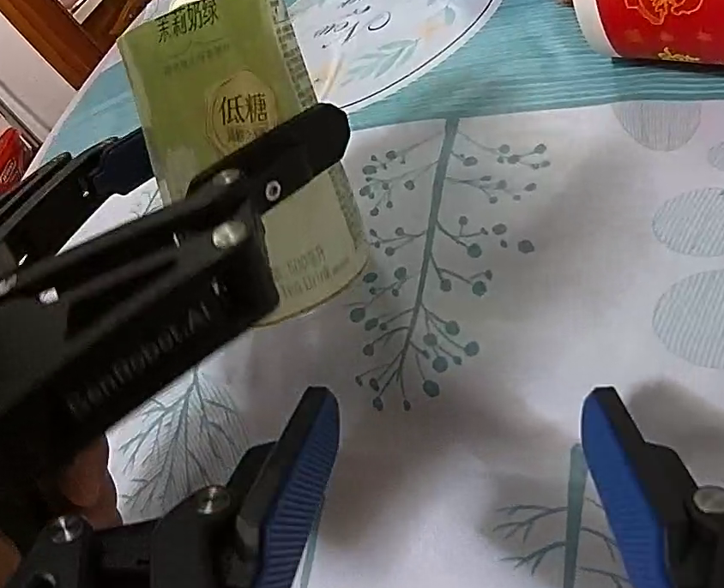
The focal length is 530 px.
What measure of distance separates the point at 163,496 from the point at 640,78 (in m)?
0.263

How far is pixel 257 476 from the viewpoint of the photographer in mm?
94

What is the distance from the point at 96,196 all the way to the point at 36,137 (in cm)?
174.9

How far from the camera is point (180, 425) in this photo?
0.702 feet

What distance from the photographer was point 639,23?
148mm

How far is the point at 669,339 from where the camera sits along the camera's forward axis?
13.0 cm

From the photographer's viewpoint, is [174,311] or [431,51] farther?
[431,51]

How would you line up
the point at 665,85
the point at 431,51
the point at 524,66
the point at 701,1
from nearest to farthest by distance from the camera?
the point at 701,1 → the point at 665,85 → the point at 524,66 → the point at 431,51

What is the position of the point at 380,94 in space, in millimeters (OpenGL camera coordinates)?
(7, 100, -252)

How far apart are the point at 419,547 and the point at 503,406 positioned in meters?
0.049

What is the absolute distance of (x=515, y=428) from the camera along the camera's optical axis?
14.4cm

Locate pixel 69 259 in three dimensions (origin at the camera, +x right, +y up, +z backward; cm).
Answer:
(-6.7, 0.7, -10.6)

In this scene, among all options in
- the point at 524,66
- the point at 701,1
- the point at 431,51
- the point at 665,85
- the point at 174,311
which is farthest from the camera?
the point at 431,51

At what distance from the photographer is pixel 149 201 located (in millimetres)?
325

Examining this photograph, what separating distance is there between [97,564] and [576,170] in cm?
18.2

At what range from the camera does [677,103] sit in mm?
161

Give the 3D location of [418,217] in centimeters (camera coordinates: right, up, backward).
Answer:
(2.1, 2.9, -19.9)

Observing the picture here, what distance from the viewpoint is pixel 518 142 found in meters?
0.192

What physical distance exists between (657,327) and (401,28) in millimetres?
226

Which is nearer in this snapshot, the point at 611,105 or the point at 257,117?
the point at 257,117

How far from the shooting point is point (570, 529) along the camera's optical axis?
12.2 cm

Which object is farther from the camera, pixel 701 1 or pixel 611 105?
pixel 611 105

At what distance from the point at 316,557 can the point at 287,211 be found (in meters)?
0.110
